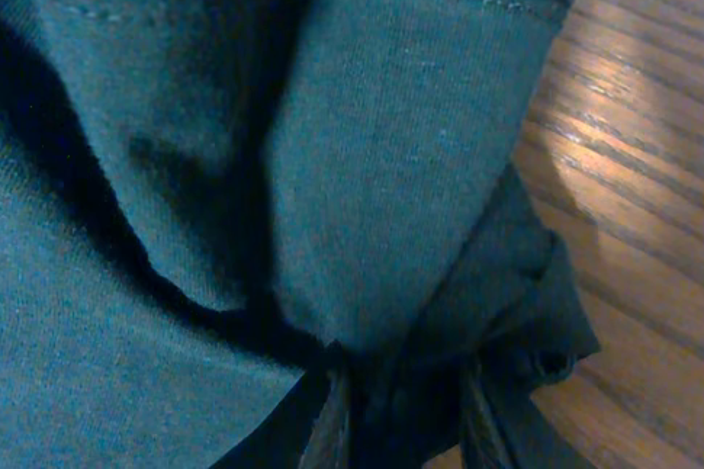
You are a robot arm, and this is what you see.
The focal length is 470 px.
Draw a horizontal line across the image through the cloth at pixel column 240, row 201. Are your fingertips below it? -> Yes
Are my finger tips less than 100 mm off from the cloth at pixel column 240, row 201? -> Yes
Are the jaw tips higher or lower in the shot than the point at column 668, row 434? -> Higher
